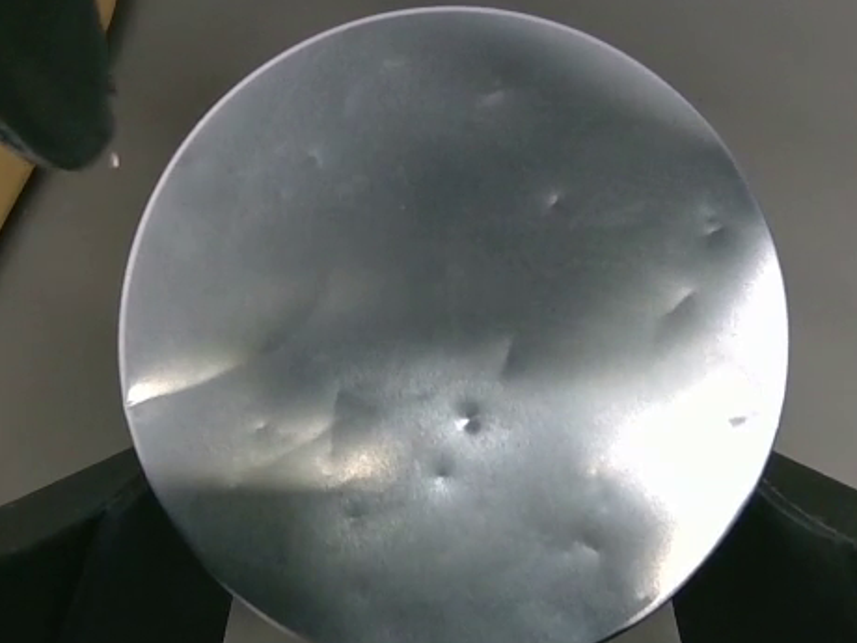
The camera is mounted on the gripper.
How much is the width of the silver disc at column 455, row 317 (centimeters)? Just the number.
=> 7.7
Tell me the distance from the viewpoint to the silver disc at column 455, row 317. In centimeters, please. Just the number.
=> 8.4
